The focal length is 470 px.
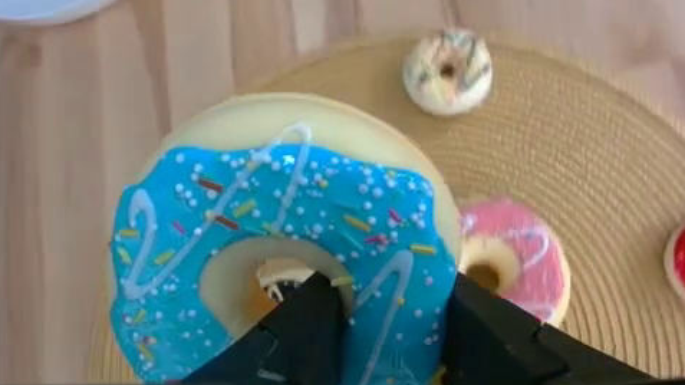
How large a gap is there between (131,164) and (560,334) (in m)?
0.28

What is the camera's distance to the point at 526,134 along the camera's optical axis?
0.26 metres

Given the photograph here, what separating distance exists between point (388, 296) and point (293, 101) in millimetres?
41

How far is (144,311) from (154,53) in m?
0.26

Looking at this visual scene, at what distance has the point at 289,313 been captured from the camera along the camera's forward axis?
0.08 meters

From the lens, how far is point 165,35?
0.31 metres

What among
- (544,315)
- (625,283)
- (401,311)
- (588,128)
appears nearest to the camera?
(401,311)

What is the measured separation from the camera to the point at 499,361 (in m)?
0.07

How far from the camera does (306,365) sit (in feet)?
0.20

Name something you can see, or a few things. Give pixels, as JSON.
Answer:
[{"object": "large light-blue iced donut", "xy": [282, 262]}, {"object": "iced ring wall", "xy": [395, 299]}]

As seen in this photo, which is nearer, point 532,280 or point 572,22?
point 532,280

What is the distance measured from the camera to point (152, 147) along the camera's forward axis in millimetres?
293

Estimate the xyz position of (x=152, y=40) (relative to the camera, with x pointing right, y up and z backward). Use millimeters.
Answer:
(-125, 99, -313)

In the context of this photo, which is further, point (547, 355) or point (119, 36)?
point (119, 36)

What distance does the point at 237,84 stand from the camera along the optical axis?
295 mm

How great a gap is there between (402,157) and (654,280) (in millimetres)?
211

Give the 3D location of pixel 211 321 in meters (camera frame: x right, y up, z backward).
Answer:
(-0.027, -0.027, -0.097)

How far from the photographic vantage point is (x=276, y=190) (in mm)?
84
